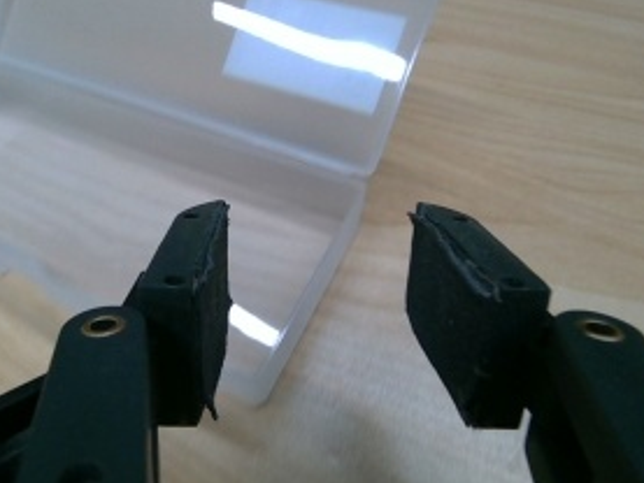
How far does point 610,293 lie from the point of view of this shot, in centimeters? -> 15.5
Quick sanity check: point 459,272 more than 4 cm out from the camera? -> Yes
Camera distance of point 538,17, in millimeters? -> 251
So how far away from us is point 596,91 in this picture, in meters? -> 0.216
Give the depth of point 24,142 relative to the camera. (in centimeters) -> 18.9
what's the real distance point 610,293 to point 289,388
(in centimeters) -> 9.8
